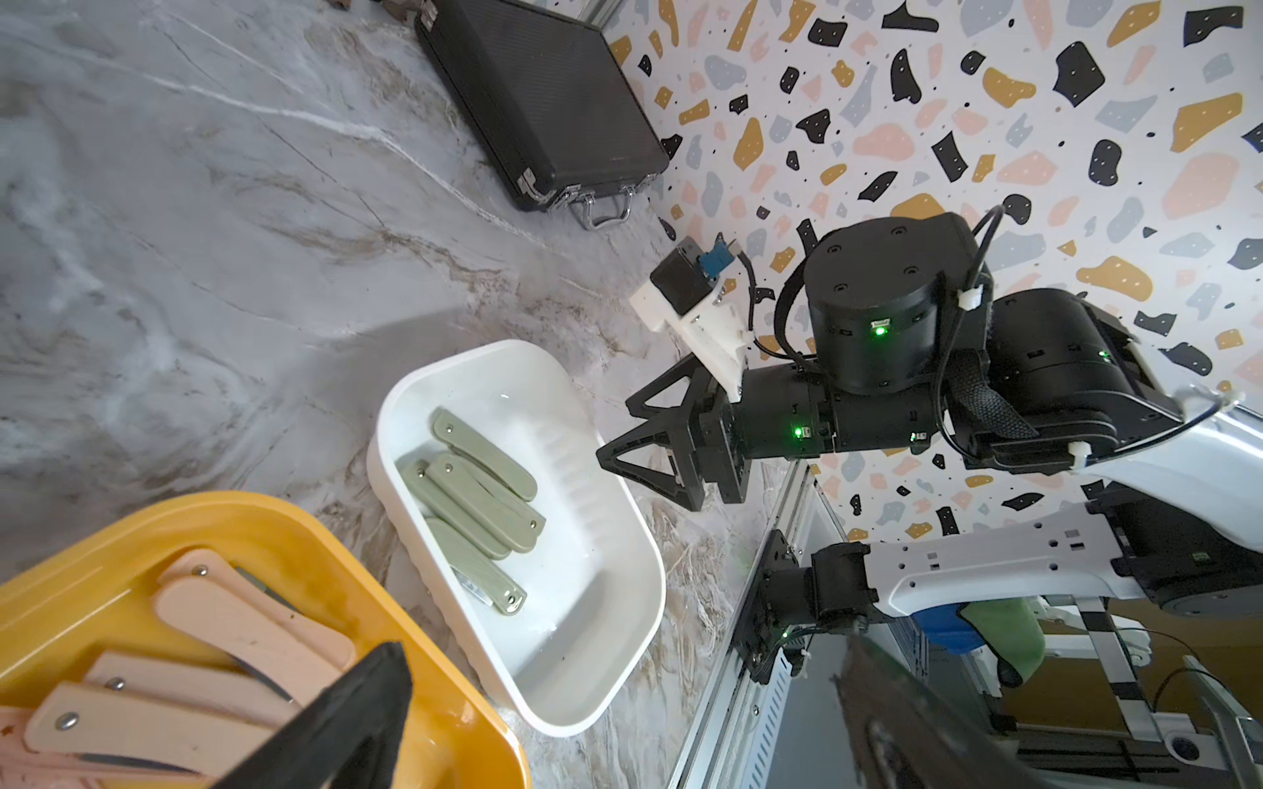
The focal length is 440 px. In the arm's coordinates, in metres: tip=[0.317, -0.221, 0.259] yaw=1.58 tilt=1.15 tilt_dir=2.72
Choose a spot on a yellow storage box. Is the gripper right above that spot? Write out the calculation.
Yellow storage box: at (423, 656)
Spot straight below the gripper: (329, 673)
Offset right in the image ~ 0.028 m
Offset up in the image ~ 0.007 m
Image right, in the arm's axes = (cos(yaw), sin(yaw)) = (cos(1.58), sin(1.58)) = (-0.009, 1.000)
Image up, in the arm's axes = (-sin(yaw), cos(yaw)) = (-1.000, -0.009)
Move = offset right * image right + offset up * image up = 0.028 * (-0.009, 1.000) + 0.007 * (-1.000, -0.009) = (-0.007, 0.028) m
New position = tip + move = (0.317, -0.221) + (-0.007, 0.028) = (0.310, -0.193) m
Distance to move = sqrt((-0.007)**2 + 0.028**2) = 0.029 m
Lined up (within 0.02 m)? 0.029 >= 0.02, so no
